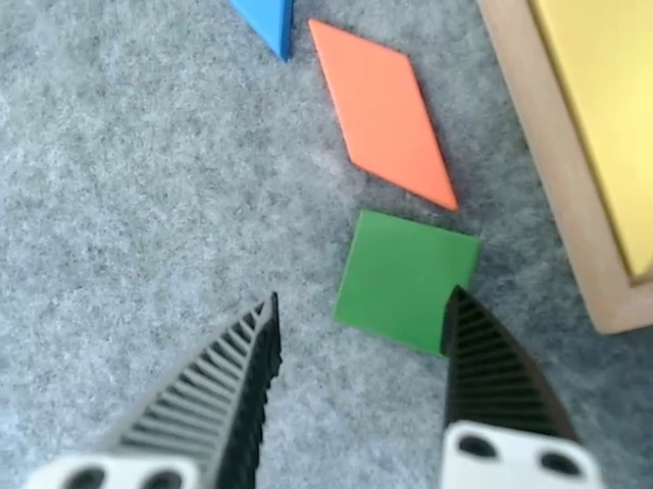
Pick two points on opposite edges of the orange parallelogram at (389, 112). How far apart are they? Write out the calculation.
Physical size ≈ 2.5 cm
Opposite edges: (341, 128), (423, 102)
Size in the image = √((423 - 341)² + (128 - 102)²) = 86 px
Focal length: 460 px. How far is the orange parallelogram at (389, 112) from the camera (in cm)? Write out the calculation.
Distance from the camera = focal length × physical size / size in the image = 460 × 2.5 / 86 = 13.4 cm
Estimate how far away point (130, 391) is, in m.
0.170
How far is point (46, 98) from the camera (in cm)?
18.3
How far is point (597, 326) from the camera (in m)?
0.125
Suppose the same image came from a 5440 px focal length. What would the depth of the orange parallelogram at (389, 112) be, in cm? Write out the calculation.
Distance from the camera = focal length × physical size / size in the image = 5440 × 2.5 / 86 = 158.1 cm
